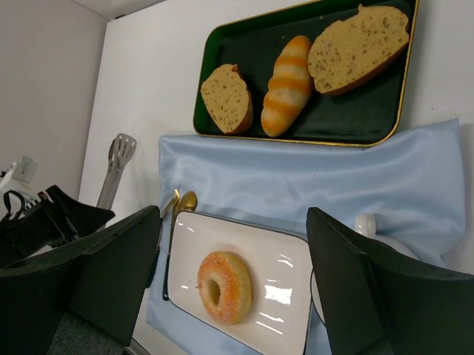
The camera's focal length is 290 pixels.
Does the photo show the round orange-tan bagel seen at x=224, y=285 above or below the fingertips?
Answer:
below
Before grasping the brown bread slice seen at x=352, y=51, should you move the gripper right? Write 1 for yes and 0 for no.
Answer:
1
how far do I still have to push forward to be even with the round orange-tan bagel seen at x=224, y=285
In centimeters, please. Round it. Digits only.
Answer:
5
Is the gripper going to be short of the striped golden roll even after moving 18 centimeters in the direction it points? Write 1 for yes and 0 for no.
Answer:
1
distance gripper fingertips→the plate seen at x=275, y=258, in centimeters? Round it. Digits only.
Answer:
23
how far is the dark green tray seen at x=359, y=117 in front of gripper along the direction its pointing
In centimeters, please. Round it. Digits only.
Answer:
19
